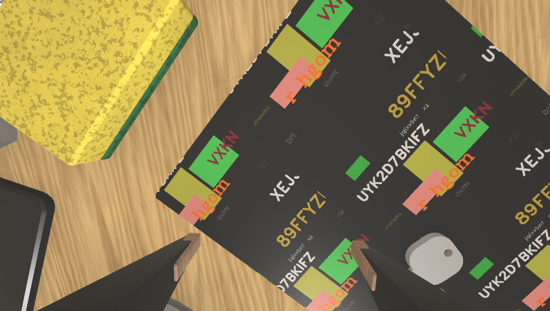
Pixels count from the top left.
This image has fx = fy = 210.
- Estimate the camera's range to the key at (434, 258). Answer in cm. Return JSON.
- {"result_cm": 10.1}
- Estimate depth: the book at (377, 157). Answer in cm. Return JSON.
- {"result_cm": 9.8}
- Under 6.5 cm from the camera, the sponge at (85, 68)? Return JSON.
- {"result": false}
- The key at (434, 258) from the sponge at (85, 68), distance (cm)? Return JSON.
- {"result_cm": 19.0}
